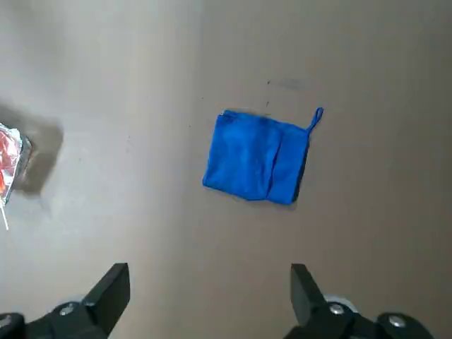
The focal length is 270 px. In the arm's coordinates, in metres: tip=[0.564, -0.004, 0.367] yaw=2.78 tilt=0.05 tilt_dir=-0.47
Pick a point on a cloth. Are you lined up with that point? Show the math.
Cloth: at (258, 153)
Where the gripper would land: (231, 179)
Offset right in the image ≈ 0.048 m
Offset up in the image ≈ 0.047 m
Image right, in the arm's axes = (cos(yaw), sin(yaw)) = (cos(2.78), sin(2.78)) = (-0.935, 0.354)
Image up, in the arm's axes = (-sin(yaw), cos(yaw)) = (-0.354, -0.935)
Move = offset right × image right + offset up × image up = 0.048 × (-0.935, 0.354) + 0.047 × (-0.354, -0.935) = (-0.062, -0.027) m
New position = tip + move = (0.564, -0.004) + (-0.062, -0.027) = (0.502, -0.031) m
Length of the move = √((-0.062)² + (-0.027)²) = 0.068 m
Lined up (within 0.02 m)? 0.068 ≥ 0.02, so no
